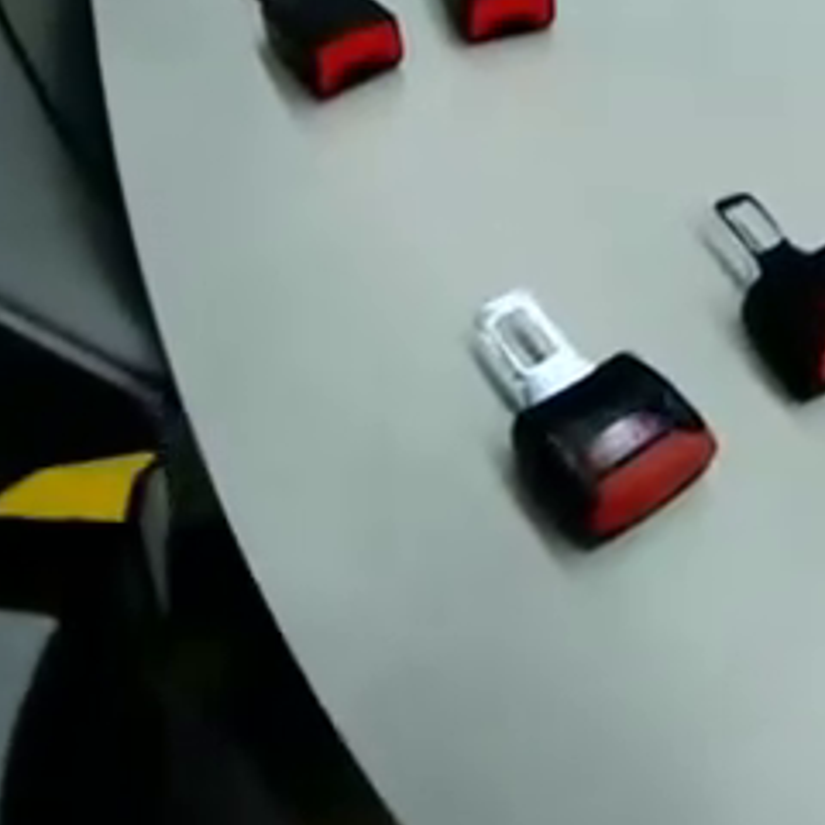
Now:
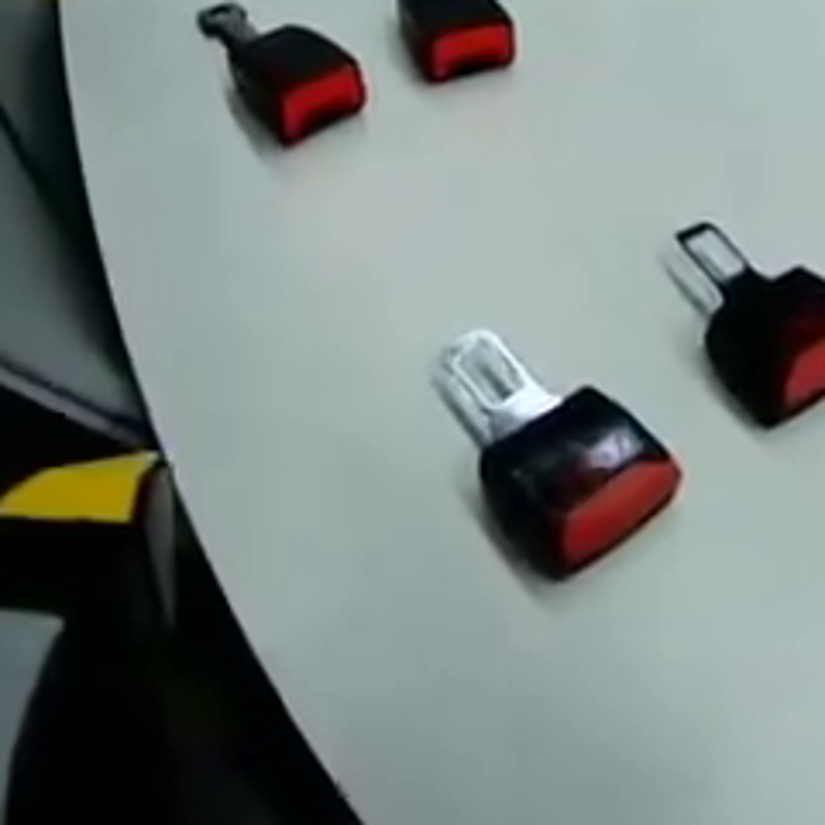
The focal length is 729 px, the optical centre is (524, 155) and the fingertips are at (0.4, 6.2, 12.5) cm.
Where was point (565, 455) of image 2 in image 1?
[600, 422]
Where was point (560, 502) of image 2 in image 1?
[594, 471]
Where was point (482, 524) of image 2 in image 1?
[513, 491]
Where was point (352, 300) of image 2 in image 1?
[385, 259]
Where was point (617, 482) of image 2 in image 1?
[651, 452]
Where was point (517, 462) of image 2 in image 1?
[551, 428]
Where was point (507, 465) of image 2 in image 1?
[541, 431]
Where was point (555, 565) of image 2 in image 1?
[585, 535]
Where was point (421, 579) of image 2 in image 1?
[449, 547]
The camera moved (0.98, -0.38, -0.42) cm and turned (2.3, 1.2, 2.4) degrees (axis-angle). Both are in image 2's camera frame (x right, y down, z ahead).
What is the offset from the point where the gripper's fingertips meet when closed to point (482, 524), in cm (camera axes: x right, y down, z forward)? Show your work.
In image 1: (513, 491)
Lens distortion: too large to triangulate
Depth by eye ≈ 21.4 cm
Right of the camera ≈ -1.3 cm
Down from the camera ≈ 11.9 cm
From the fingertips = (right, down, depth) − fingertips = (-1.3, 11.9, 21.4) − (0.4, 6.2, 12.5) = (-1.7, 5.7, 8.9) cm
Between the fingers? no
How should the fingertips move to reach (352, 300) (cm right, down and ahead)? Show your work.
In image 1: (385, 259)
Lens distortion: too large to triangulate
Depth by eye ≈ 27.9 cm
Right of the camera ≈ -6.8 cm
Down from the camera ≈ 5.7 cm
From the fingertips = (right, down, depth) − fingertips = (-6.8, 5.7, 27.9) − (0.4, 6.2, 12.5) = (-7.2, -0.5, 15.4) cm
Between the fingers? no
